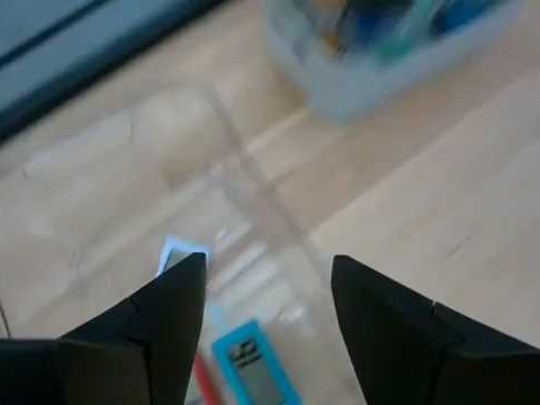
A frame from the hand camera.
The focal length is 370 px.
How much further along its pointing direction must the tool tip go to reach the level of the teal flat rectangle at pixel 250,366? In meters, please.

0.094 m

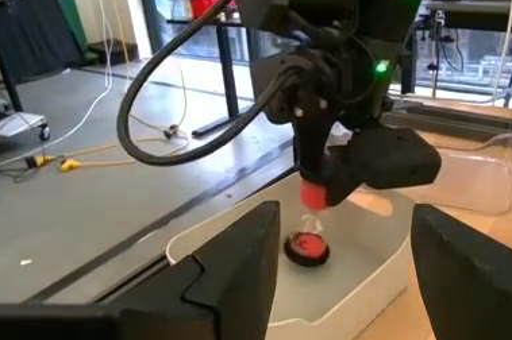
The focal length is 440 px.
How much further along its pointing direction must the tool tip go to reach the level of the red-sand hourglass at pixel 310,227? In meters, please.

0.306 m

